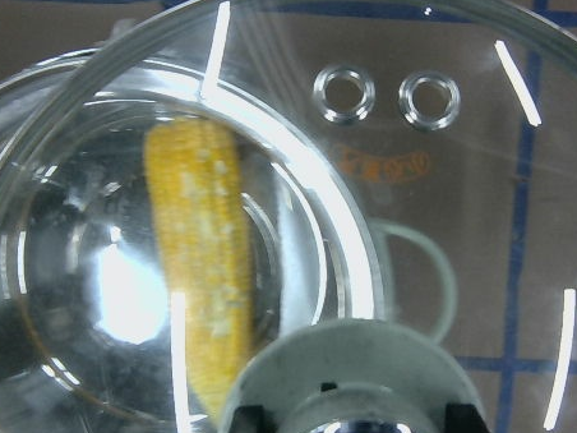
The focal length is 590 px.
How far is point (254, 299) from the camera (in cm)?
33.9
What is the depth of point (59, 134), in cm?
19.1
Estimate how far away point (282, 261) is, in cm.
34.5
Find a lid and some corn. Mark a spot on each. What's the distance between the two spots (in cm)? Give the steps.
Lid: pixel (300, 152), depth ~ 26.3 cm
Corn: pixel (189, 153), depth ~ 30.7 cm
Difference in the image plane ~ 5.8 cm
Depth difference = 30.7 - 26.3 = 4.4 cm
Distance = sqrt(difference in the image plane**2 + depth difference**2) = sqrt(5.8**2 + 4.4**2) = 7.3 cm
